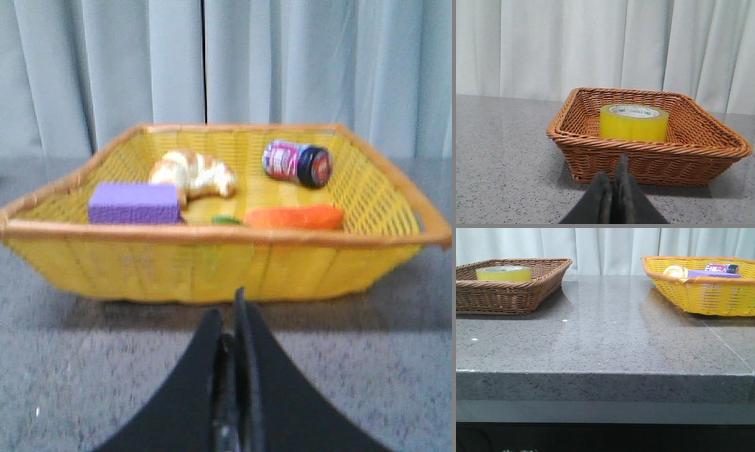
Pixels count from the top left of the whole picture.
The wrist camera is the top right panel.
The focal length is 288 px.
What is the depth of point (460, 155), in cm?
40.8
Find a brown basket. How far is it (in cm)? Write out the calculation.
Location: (663, 162)
Edge pixels: (546, 133), (747, 140)
Apparent size = sqrt((747 - 546)**2 + (140 - 133)**2) = 201 px
Actual size ~ 24.0 cm
Depth = focal length * actual size / apparent size = 288 * 24.0 / 201 = 34.4 cm
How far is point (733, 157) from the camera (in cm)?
31.8
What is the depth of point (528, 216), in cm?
28.6
